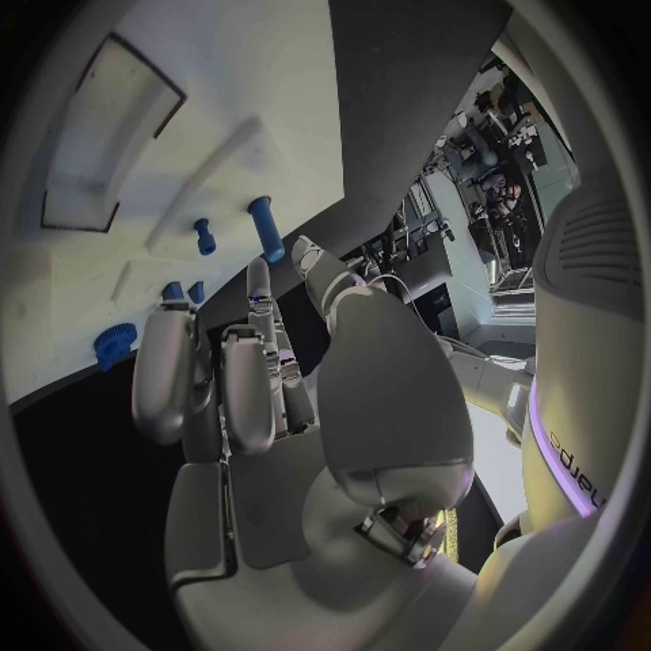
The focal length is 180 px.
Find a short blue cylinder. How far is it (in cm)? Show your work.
Location: (258, 209)
Edges: (258, 199), (275, 260)
Size in the image = sqrt((275 - 258)^2 + (260 - 199)^2) = 63 px
Physical size ≈ 4.5 cm
Depth = focal length * physical size / size in the image = 180 * 4.5 / 63 = 12.9 cm
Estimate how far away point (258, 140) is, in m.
0.083
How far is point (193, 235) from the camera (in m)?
0.118
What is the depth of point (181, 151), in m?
0.061
